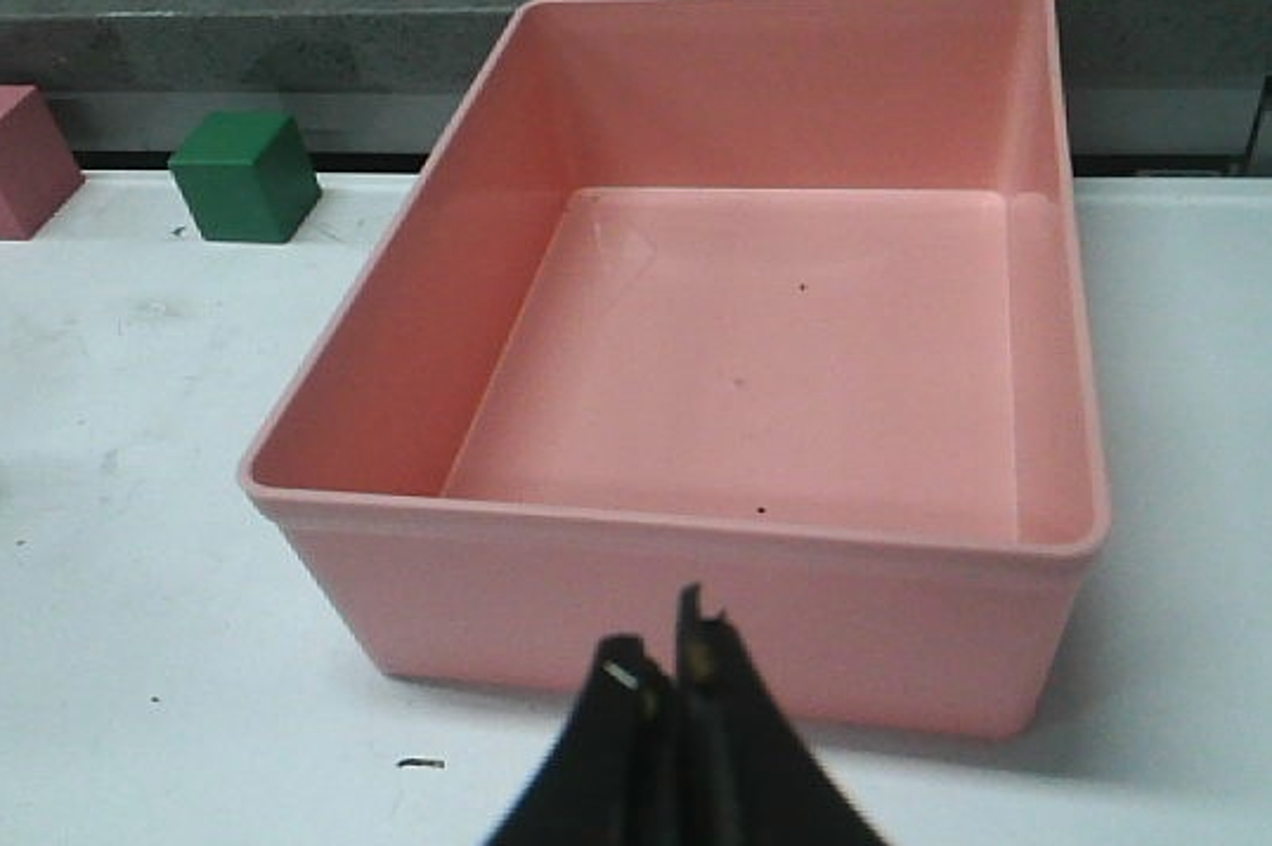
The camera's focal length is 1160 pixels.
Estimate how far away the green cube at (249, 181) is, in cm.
60.4
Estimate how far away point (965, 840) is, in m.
0.341
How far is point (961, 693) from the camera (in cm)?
34.2
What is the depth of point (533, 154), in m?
0.551
